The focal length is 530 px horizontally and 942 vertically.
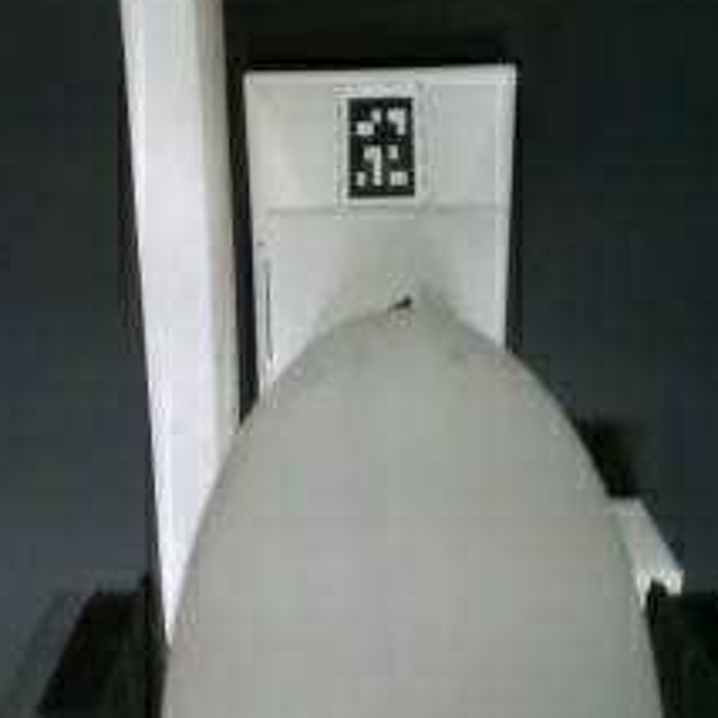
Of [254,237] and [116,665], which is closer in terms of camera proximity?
[116,665]

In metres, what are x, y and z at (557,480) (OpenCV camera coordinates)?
(0.025, 0.008, 0.066)

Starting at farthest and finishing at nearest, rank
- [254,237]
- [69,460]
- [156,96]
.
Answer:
1. [69,460]
2. [254,237]
3. [156,96]

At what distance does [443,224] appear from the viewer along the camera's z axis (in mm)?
119

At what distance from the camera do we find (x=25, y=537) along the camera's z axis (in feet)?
0.665

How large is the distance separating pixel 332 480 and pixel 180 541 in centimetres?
12.2

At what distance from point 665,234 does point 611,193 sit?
0.82 inches

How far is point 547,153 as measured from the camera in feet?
0.575

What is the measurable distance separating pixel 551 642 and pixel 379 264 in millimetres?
70

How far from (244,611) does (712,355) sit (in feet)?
0.614

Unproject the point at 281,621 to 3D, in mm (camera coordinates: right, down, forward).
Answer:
(-9, 17, 61)

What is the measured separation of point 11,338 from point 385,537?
0.178m

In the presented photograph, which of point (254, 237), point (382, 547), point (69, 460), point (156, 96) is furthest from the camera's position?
point (69, 460)

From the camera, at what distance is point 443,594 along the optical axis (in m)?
0.061

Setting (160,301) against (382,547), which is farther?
(160,301)

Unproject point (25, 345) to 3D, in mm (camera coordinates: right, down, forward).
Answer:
(-117, -3, 189)

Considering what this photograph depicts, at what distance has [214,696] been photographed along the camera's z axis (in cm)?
6.1

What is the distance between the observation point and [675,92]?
17.1cm

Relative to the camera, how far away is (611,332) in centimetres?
18.6

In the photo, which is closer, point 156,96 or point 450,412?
point 450,412

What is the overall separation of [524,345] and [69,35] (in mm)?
161

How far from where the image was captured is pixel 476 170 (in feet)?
0.537

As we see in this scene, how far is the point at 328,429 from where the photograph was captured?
0.067m
